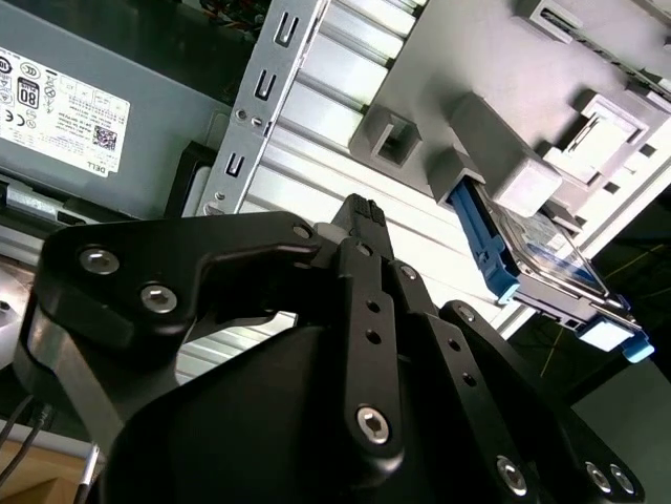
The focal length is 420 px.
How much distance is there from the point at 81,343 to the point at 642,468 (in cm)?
207.1

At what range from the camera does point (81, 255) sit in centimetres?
7.3

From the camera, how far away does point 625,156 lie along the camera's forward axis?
0.347 meters

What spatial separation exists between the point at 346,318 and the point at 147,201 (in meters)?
0.161

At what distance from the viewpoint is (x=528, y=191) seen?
0.218 meters

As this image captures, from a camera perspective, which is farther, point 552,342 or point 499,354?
point 552,342

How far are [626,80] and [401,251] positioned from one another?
0.756 feet

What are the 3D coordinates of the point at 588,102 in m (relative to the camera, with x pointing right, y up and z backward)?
(0.196, 0.113, -0.316)

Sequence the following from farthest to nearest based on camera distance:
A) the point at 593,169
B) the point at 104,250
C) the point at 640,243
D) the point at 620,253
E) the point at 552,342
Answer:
the point at 552,342
the point at 620,253
the point at 640,243
the point at 593,169
the point at 104,250

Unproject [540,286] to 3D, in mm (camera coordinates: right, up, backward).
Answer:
(121, -21, -242)

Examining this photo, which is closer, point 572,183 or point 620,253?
point 572,183

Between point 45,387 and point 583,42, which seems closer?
point 45,387

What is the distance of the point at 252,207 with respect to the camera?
394 millimetres

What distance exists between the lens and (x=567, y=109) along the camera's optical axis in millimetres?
330

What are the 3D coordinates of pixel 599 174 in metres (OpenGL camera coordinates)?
(0.225, 0.064, -0.349)

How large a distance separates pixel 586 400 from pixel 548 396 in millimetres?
2124

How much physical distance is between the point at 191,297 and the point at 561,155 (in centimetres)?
35.2

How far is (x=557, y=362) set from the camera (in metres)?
1.707

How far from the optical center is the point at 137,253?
0.079 meters

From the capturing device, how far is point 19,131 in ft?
0.626

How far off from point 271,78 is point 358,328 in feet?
0.383

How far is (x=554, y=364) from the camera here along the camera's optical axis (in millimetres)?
1715

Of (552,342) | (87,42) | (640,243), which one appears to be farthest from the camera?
(552,342)
